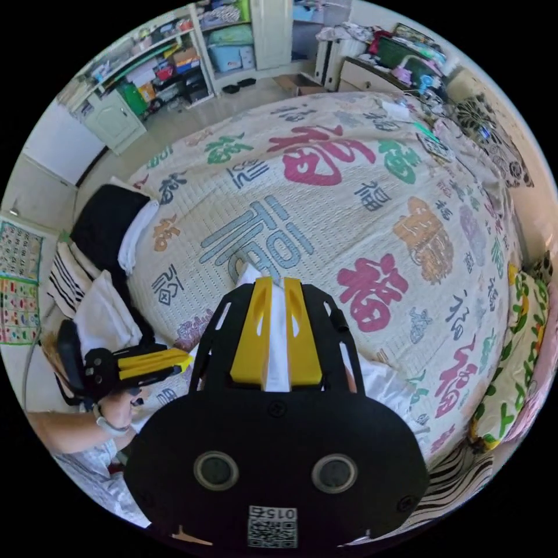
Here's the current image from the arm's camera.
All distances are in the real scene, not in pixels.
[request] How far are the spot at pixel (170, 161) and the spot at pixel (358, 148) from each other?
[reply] 438 mm
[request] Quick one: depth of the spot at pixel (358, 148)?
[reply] 264 mm
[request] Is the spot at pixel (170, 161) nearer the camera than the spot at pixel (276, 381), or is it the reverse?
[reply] The spot at pixel (276, 381)
